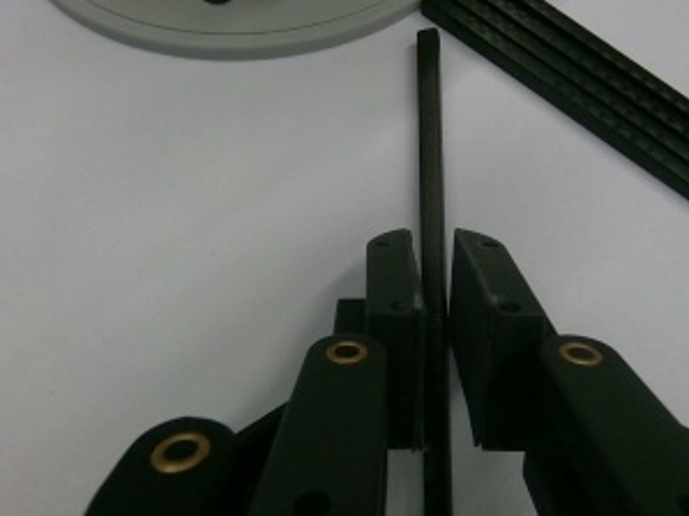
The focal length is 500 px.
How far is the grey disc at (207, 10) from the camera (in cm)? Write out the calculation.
Physical span ≈ 10.1 cm
Edge pixels: (65, 10), (411, 10)
Apparent span = 411 - 65 = 346 px
Distance = focal length × physical span / apparent span = 500 × 10.1 / 346 = 14.6 cm
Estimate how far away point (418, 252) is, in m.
0.10
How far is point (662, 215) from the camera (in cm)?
12.4
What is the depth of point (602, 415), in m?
0.06
